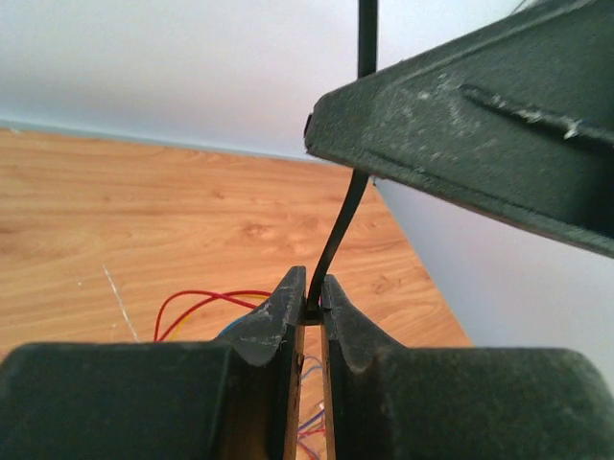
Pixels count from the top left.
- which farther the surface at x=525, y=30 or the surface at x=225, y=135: the surface at x=225, y=135
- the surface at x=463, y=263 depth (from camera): 76.5 cm
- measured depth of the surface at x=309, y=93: 60.8 cm
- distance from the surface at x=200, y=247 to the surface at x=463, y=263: 54.0 cm
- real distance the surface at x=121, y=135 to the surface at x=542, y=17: 55.4 cm
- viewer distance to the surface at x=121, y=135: 52.2 cm
